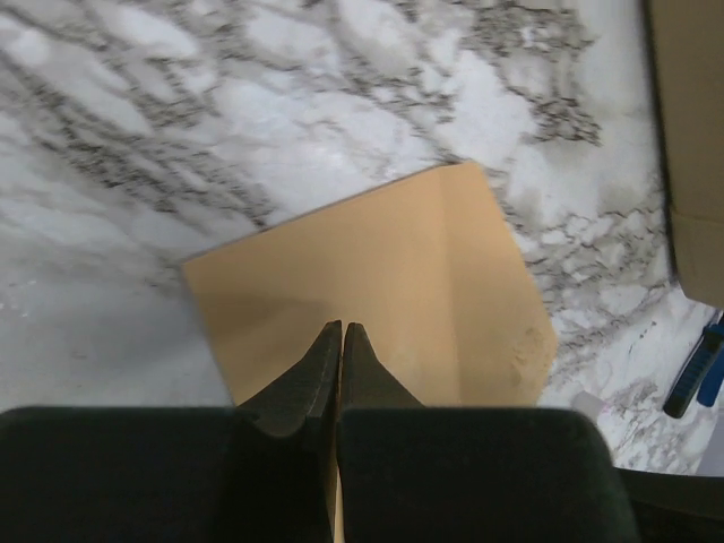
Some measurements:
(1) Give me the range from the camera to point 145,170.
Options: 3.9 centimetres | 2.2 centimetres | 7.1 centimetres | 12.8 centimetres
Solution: 12.8 centimetres
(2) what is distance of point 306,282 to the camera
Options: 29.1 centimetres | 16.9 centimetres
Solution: 16.9 centimetres
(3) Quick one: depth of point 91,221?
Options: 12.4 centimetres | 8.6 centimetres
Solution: 12.4 centimetres
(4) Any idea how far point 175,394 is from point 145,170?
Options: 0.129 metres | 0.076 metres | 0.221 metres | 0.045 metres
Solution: 0.076 metres
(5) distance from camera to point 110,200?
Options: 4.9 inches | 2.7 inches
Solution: 4.9 inches
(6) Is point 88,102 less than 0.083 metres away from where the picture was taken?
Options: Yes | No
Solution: No
